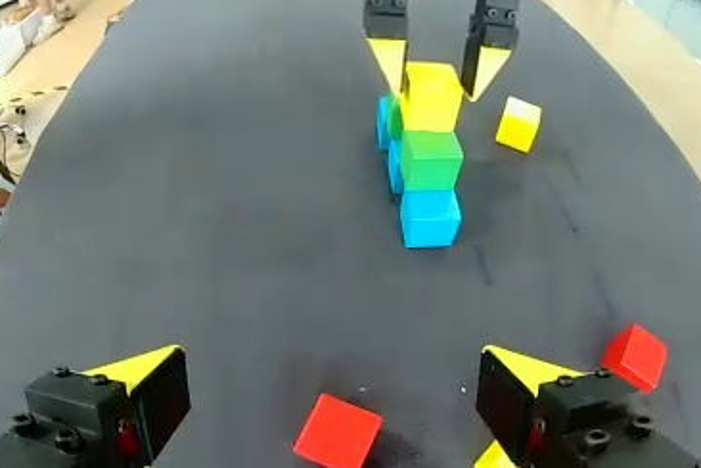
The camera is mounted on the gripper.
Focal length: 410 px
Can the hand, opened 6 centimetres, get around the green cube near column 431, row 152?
Yep

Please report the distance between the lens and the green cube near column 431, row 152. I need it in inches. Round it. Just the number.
9

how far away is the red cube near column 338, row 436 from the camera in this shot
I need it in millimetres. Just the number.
157

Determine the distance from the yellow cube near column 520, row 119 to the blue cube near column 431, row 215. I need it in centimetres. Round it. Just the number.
13

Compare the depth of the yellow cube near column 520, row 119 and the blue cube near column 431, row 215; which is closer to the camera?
blue cube

